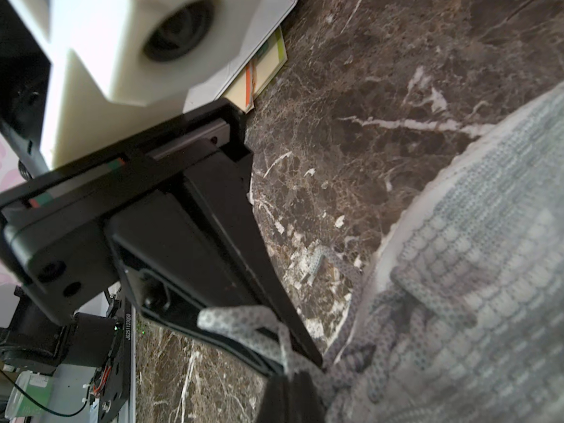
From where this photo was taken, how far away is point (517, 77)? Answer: 16.9 cm.
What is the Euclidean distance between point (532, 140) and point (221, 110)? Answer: 11.9 cm.
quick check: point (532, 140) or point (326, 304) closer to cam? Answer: Point (532, 140).
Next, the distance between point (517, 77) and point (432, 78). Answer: 5.1 cm.
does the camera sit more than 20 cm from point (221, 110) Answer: No.
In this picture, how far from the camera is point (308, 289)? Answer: 23.0 cm.
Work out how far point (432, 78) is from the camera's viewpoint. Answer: 21.1 cm.
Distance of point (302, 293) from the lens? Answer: 23.3 cm.
